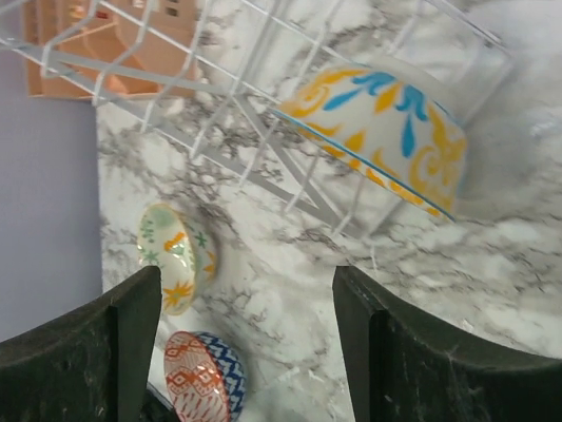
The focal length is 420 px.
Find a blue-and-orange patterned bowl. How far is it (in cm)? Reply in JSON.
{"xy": [383, 116], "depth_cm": 18.7}
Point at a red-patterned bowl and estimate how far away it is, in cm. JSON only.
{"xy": [199, 361], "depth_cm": 47.9}
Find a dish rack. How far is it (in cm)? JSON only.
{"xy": [122, 29], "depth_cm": 40.0}
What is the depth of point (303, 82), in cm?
35.1
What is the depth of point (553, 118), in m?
0.23
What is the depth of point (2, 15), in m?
0.59
